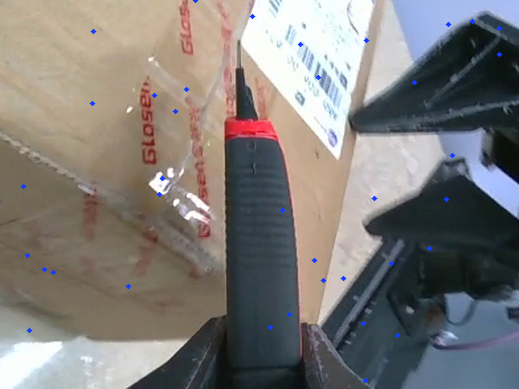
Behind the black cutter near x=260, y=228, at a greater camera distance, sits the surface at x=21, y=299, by 16.5 cm.
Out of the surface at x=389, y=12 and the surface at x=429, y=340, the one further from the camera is the surface at x=389, y=12.
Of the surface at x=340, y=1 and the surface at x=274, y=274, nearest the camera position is the surface at x=274, y=274.
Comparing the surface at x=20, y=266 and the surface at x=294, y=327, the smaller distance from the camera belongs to the surface at x=294, y=327.
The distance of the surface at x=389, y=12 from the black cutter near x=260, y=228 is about 74.9 cm.
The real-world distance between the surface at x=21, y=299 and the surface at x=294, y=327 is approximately 22.4 cm.
